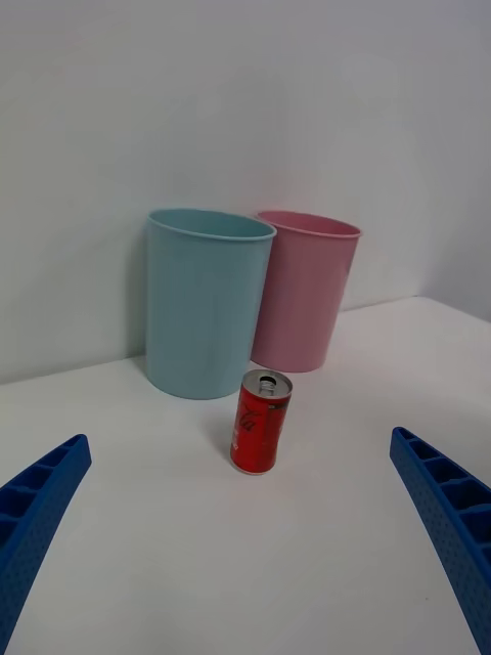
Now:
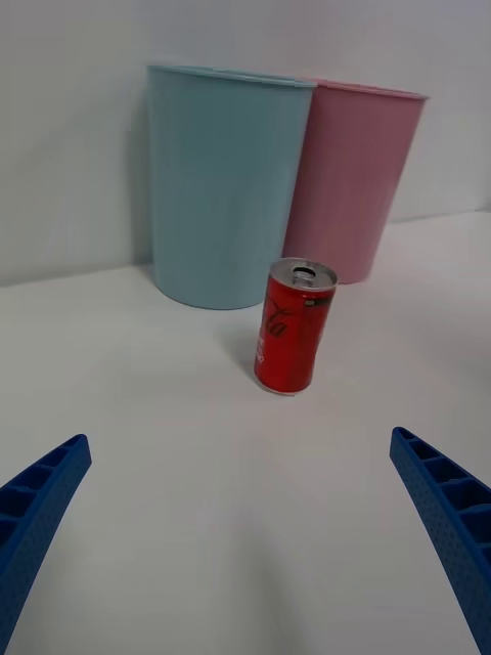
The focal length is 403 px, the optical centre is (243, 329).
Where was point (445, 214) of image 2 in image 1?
[390, 301]
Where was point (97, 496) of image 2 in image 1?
[114, 564]
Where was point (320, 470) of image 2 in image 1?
[281, 536]
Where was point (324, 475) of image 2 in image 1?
[284, 540]
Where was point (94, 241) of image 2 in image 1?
[95, 340]
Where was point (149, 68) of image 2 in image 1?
[148, 221]
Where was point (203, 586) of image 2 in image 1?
[196, 629]
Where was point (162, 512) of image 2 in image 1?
[164, 574]
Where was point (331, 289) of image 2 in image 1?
[288, 395]
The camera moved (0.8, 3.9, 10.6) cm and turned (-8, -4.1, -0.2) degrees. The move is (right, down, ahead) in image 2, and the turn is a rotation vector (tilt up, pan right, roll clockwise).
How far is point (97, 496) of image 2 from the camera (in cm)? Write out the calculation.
In image 1: (114, 564)
Lens distortion: small
Corrected for the turn = (114, 564) rotated by (8, 4.1, 0.2) degrees = (152, 490)
Shift in x = 152 - 97 = 55 px
Pixels from centre = 152 - 243 = -91 px
Depth = (focal length * move right - pixels from centre * move ahead) / shift = (403 * 0.8 - (-91) * 10.6) / 55 = (322.4 - (-964.6)) / 55 = 1287 / 55 = 23.4 cm
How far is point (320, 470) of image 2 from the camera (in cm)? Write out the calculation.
In image 1: (281, 536)
Lens distortion: small
Corrected for the turn = (281, 536) rotated by (8, 4.1, 0.2) degrees = (307, 471)
Shift in x = 307 - 320 = -13 px
Pixels from centre = 307 - 243 = 64 px
Depth = (focal length * move right - pixels from centre * move ahead) / shift = (403 * 0.8 - 64 * 10.6) / (-13) = (322.4 - 678.4) / (-13) = -356 / (-13) = 27.4 cm
